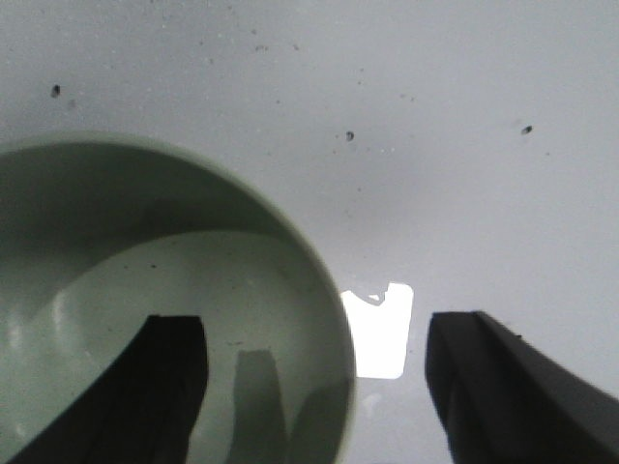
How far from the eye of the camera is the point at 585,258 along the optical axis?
191 millimetres

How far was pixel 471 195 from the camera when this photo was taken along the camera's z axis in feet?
0.61

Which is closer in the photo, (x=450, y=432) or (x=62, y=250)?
(x=450, y=432)

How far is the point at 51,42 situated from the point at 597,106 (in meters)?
0.20

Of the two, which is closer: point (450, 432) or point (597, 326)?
point (450, 432)

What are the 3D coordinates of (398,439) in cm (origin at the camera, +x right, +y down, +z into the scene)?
(3.8, 8.9, 19.6)

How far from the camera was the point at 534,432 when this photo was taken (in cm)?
7.6

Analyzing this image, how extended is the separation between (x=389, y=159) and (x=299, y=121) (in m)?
0.04

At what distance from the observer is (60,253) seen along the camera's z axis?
0.18 m

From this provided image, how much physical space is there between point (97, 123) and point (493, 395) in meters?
0.15

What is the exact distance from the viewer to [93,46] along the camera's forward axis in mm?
170

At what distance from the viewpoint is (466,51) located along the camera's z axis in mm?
179

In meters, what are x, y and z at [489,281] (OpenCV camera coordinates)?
(0.073, 0.024, 0.190)

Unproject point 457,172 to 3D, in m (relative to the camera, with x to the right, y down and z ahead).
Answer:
(0.058, -0.019, 0.184)

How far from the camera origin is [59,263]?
0.582 ft

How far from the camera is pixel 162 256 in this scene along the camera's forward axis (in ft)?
0.59

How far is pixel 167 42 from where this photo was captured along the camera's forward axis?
0.17 metres

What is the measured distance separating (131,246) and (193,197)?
0.03 m

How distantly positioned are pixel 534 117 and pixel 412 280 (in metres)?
0.08

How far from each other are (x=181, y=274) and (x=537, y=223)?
140mm

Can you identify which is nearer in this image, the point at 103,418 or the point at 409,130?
the point at 103,418
